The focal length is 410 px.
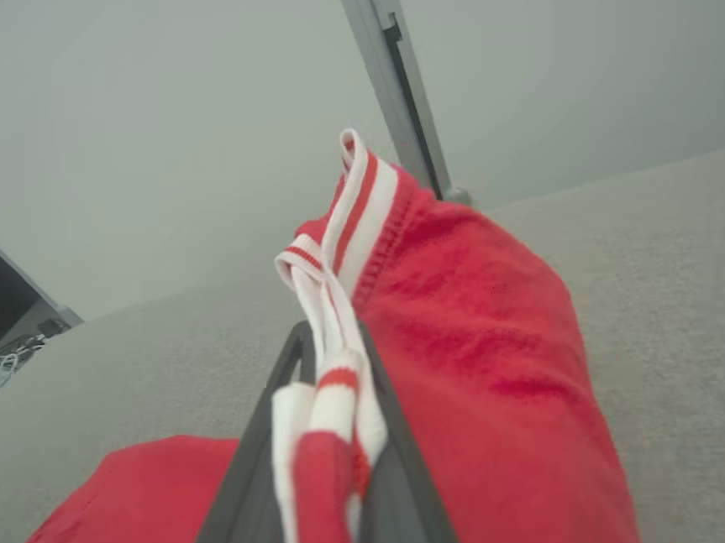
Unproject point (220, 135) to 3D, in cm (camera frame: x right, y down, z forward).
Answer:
(-23.9, -22.8, 68.1)

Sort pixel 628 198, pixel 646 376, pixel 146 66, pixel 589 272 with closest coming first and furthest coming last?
pixel 646 376
pixel 589 272
pixel 628 198
pixel 146 66

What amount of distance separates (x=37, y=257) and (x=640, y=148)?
1.215 meters

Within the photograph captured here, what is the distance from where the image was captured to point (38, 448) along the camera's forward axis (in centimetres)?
32.2

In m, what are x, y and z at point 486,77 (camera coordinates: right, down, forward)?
(0.163, -0.259, 0.582)

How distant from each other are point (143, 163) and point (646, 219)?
2.479 ft

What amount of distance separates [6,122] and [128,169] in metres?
0.246

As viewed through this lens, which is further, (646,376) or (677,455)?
(646,376)

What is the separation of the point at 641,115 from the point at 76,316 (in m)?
1.260

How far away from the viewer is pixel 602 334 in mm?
218

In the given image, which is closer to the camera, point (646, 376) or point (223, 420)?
point (646, 376)

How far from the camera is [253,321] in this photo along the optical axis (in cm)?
35.4

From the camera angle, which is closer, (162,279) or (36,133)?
(36,133)

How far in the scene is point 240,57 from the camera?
605mm

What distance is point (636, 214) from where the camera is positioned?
0.293m

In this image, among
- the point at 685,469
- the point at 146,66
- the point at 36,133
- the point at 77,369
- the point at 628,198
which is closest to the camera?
the point at 685,469

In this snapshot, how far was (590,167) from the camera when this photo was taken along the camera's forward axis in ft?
2.089

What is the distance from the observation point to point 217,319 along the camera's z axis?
384 millimetres

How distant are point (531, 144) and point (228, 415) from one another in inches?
22.26

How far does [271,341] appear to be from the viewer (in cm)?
31.4

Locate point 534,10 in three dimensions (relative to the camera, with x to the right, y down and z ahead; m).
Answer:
(0.205, -0.315, 0.529)

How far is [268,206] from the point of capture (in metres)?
0.754

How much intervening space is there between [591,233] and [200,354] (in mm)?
310
